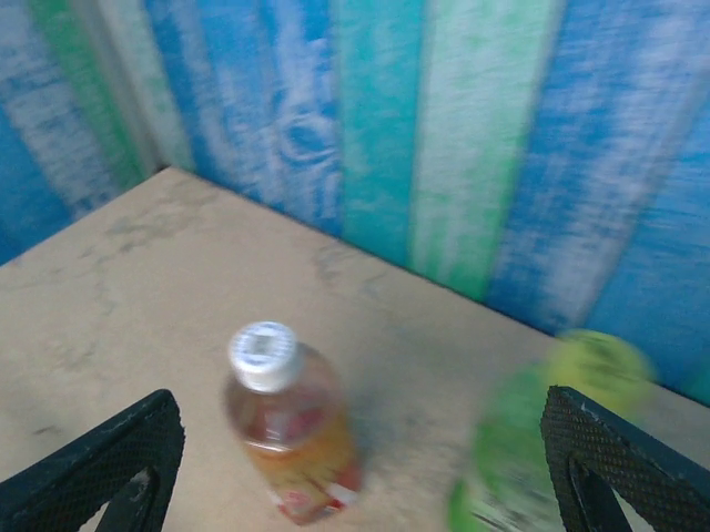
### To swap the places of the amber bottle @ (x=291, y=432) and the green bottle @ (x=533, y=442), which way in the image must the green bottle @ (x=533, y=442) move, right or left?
left

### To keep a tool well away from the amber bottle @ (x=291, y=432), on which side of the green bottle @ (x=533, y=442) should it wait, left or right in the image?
right

